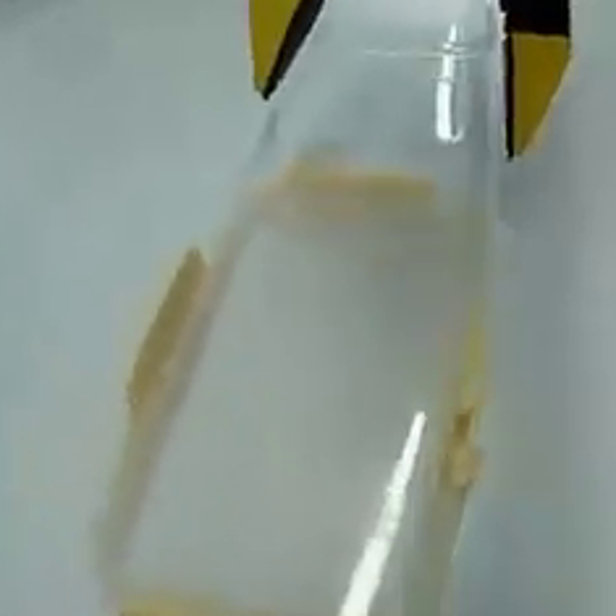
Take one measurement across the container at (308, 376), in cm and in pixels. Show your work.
Physical size ≈ 12.5 cm
Opposite edges: (166, 295), (486, 356)
Apparent size = √((486 - 166)² + (356 - 295)²) = 326 px
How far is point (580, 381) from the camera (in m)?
0.177
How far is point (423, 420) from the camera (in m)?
0.177
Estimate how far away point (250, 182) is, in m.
0.248
